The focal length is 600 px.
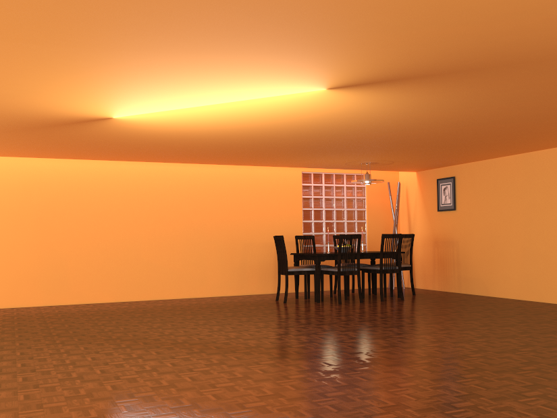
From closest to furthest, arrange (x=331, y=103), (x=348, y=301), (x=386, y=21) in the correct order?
(x=386, y=21) < (x=331, y=103) < (x=348, y=301)

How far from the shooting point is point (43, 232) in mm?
7108

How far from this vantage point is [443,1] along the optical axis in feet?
8.10

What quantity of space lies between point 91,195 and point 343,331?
13.0 feet

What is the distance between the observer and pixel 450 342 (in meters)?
4.29

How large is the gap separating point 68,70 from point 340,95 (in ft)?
5.70

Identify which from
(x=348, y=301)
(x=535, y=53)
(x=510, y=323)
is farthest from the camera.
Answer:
(x=348, y=301)

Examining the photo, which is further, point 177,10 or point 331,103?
point 331,103

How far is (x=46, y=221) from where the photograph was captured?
713 centimetres

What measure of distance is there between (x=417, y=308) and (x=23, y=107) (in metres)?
4.30

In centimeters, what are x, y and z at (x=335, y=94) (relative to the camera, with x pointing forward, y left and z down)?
(401, -38, -76)

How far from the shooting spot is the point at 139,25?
2669 mm

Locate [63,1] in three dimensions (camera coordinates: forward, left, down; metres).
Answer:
(2.39, 0.85, -0.82)

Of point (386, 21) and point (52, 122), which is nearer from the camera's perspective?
point (386, 21)

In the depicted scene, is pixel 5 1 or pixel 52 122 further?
pixel 52 122

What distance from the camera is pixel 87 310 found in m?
6.52

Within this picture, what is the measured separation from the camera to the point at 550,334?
4560 mm

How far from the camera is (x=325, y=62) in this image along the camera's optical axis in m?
3.29

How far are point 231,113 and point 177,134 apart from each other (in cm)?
99

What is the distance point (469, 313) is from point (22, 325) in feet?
13.9

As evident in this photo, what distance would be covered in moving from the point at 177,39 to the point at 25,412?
1.85 meters

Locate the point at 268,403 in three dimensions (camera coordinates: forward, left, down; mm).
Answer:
(2737, 47, 897)

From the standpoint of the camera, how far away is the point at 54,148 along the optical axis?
6062mm
